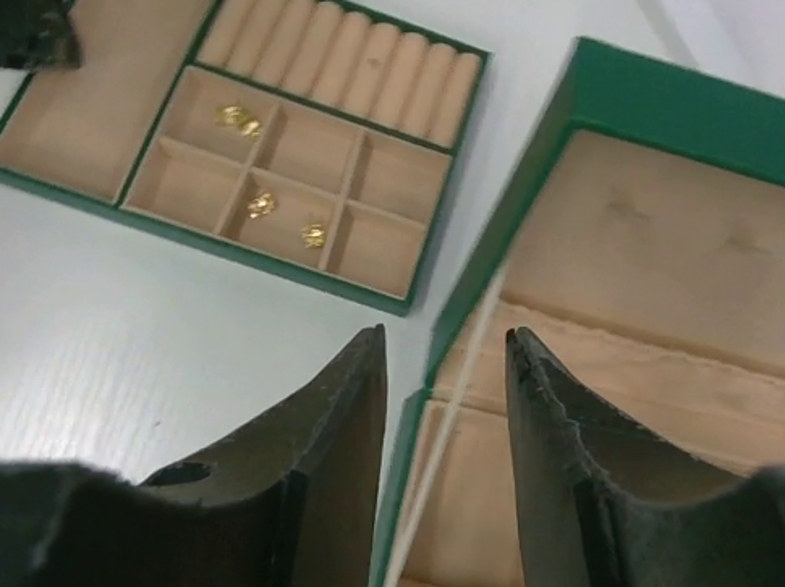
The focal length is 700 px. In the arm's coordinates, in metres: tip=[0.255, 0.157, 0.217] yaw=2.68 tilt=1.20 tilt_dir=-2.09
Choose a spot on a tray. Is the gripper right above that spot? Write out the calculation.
Tray: at (101, 114)
Where the gripper would land: (377, 421)
Error right in the picture ~ -0.151 m
Error up in the picture ~ 0.153 m
Picture right, in the arm's axes = (cos(yaw), sin(yaw)) = (cos(2.68), sin(2.68)) = (-0.895, 0.445)
Picture up, in the arm's axes = (-sin(yaw), cos(yaw)) = (-0.445, -0.895)
Move = error right * picture right + error up * picture up = -0.151 * (-0.895, 0.445) + 0.153 * (-0.445, -0.895) = (0.067, -0.204) m
New position = tip + move = (0.255, 0.157) + (0.067, -0.204) = (0.322, -0.047) m
Length of the move = sqrt(0.067**2 + (-0.204)**2) = 0.215 m
Lined up (within 0.02 m)? 0.215 >= 0.02, so no
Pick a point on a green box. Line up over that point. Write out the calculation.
Green box: at (772, 243)
Where the gripper would land: (377, 421)
Error right in the picture ~ 0.101 m
Error up in the picture ~ 0.038 m
Picture right, in the arm's axes = (cos(yaw), sin(yaw)) = (cos(2.68), sin(2.68)) = (-0.895, 0.445)
Picture up, in the arm's axes = (-sin(yaw), cos(yaw)) = (-0.445, -0.895)
Move = error right * picture right + error up * picture up = 0.101 * (-0.895, 0.445) + 0.038 * (-0.445, -0.895) = (-0.107, 0.011) m
New position = tip + move = (0.255, 0.157) + (-0.107, 0.011) = (0.148, 0.168) m
Length of the move = sqrt((-0.107)**2 + 0.011**2) = 0.108 m
Lined up before moving (within 0.02 m)? 0.108 >= 0.02, so no
